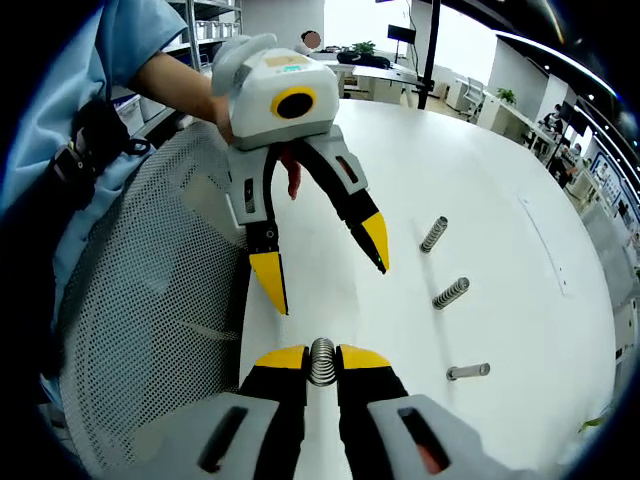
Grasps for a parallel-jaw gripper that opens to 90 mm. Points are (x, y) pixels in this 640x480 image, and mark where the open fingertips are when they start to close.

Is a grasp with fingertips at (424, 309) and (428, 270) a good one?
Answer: No

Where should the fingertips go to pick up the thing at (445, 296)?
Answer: [[441, 281], [459, 309]]

